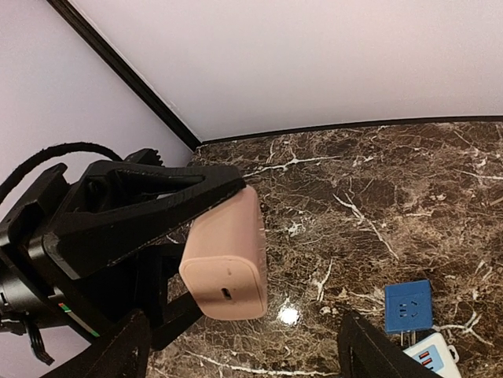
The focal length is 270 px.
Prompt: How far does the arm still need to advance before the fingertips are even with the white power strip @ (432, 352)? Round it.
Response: Approx. 6 centimetres.

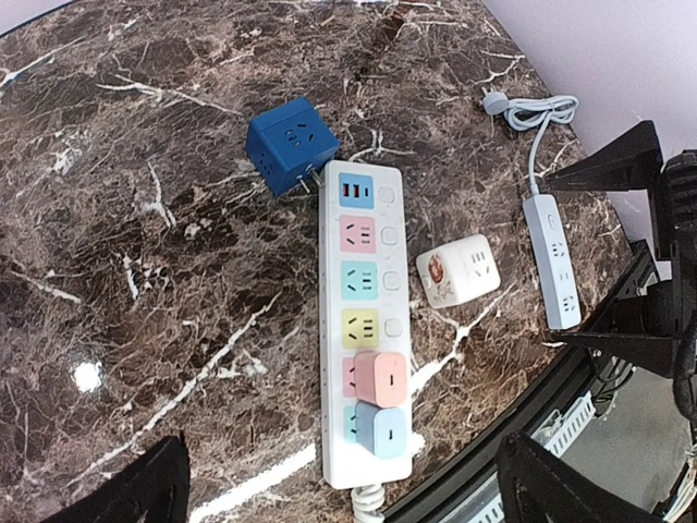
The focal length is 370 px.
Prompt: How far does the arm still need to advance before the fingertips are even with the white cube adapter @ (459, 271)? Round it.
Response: Approx. 23 centimetres.

